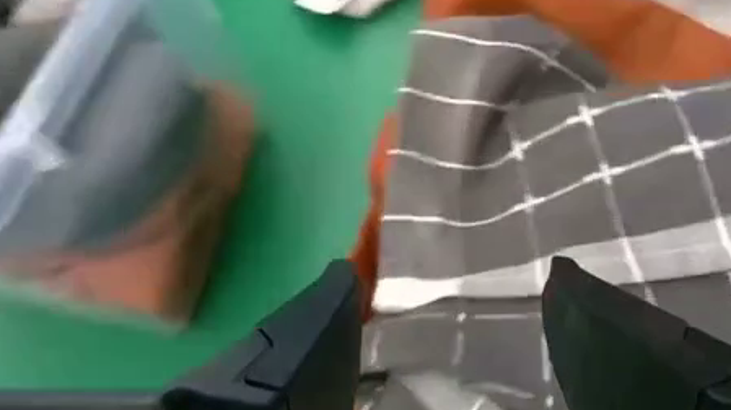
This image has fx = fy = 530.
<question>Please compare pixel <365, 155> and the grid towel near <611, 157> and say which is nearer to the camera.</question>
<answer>grid towel near <611, 157></answer>
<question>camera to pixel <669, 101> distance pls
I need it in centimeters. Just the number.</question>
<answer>21.3</answer>
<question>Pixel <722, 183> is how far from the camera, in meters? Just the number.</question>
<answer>0.184</answer>
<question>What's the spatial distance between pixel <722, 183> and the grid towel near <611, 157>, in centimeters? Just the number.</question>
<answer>4.1</answer>
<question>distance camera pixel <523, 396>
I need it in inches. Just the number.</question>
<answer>7.2</answer>
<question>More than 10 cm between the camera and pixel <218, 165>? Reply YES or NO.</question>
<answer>YES</answer>
